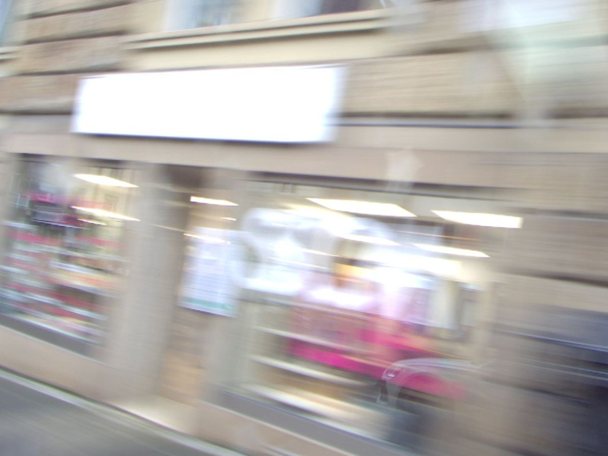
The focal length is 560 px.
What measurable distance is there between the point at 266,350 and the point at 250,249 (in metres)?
0.99

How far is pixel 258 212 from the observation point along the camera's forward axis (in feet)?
16.6

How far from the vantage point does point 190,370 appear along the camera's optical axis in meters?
7.89

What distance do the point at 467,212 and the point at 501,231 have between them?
1.24 m

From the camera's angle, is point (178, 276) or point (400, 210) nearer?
point (400, 210)

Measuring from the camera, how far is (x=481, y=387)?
349cm

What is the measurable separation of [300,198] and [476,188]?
2.48m

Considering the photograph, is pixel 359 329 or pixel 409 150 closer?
pixel 409 150

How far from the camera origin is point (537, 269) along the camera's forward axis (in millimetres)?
3433

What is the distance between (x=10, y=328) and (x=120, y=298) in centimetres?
191

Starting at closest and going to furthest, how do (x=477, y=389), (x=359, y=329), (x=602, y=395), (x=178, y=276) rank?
(x=602, y=395)
(x=477, y=389)
(x=178, y=276)
(x=359, y=329)

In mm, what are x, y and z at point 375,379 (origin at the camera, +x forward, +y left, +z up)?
(5053, -662, -1348)

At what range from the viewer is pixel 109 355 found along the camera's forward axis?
5496 mm

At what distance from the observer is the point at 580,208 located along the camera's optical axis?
3.40 meters

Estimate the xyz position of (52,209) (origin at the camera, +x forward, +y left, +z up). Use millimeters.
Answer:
(6879, 2961, 193)

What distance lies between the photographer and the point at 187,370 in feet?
25.9

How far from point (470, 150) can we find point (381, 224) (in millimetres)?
3579

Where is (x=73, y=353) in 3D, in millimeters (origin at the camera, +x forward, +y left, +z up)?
(5846, 2373, -1253)

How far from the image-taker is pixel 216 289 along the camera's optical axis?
487 centimetres

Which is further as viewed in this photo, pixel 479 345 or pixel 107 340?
pixel 107 340

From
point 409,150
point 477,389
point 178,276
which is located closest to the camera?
point 477,389

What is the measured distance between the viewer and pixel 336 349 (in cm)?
428

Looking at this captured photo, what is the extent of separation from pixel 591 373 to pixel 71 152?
5.69 meters
